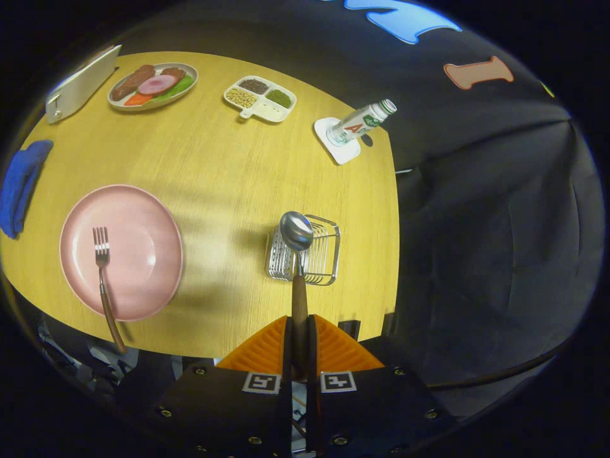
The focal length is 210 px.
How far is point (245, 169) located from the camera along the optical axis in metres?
0.365

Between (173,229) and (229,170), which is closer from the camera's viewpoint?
(173,229)

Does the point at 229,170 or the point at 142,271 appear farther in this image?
the point at 229,170

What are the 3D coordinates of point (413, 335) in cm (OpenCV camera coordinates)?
(57.4, 63.5, 85.3)

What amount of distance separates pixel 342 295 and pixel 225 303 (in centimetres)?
25.4

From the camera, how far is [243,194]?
13.86 inches

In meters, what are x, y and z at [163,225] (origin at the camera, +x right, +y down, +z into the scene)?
(-0.203, -0.008, 0.251)

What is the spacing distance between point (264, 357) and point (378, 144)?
2.546 feet

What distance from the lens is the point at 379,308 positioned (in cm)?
50.4

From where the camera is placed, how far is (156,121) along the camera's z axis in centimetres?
27.3

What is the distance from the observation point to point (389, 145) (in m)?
0.718

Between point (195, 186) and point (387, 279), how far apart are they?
0.531m

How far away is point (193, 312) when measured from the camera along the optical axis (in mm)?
264

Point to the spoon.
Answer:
(297,246)

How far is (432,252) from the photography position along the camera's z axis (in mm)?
776

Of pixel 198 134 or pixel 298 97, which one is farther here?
pixel 298 97

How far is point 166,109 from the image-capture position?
28.6cm

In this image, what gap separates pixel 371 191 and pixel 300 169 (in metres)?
0.241
